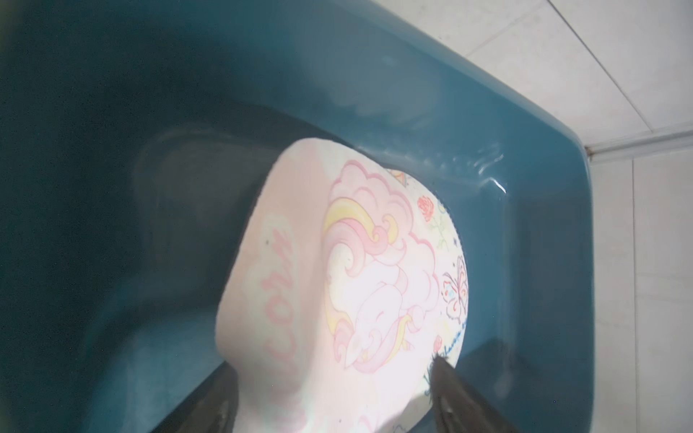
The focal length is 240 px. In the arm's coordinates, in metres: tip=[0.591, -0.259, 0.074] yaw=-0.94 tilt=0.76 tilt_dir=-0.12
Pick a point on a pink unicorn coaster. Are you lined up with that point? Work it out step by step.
Pink unicorn coaster: pixel (375, 281)
Going straight down, the gripper lands at: (292, 323)
Offset right in the image ~ 0.047 m
Offset up in the image ~ 0.020 m
Image right, in the arm's axes = (cos(yaw), sin(yaw)) = (cos(-0.94), sin(-0.94)) = (0.590, -0.808)
Image up, in the arm's axes = (-sin(yaw), cos(yaw)) = (0.808, 0.590)
Move = offset right * image right + offset up * image up = 0.047 * (0.590, -0.808) + 0.020 * (0.808, 0.590) = (0.044, -0.026) m
Goal = tip + move = (0.591, -0.259) + (0.044, -0.026) = (0.635, -0.285) m
Length of the move = sqrt(0.044**2 + (-0.026)**2) = 0.051 m
Lined up (within 0.02 m)? 0.051 >= 0.02, so no
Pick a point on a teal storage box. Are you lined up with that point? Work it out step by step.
Teal storage box: pixel (543, 157)
Going straight down, the gripper lands at: (292, 323)
Offset right in the image ~ 0.202 m
Offset up in the image ~ 0.109 m
Image right, in the arm's axes = (cos(yaw), sin(yaw)) = (cos(-0.94), sin(-0.94)) = (0.590, -0.808)
Image up, in the arm's axes = (-sin(yaw), cos(yaw)) = (0.808, 0.590)
Move = offset right * image right + offset up * image up = 0.202 * (0.590, -0.808) + 0.109 * (0.808, 0.590) = (0.207, -0.099) m
Goal = tip + move = (0.591, -0.259) + (0.207, -0.099) = (0.798, -0.358) m
Length of the move = sqrt(0.207**2 + (-0.099)**2) = 0.229 m
Lined up (within 0.02 m)? 0.229 >= 0.02, so no
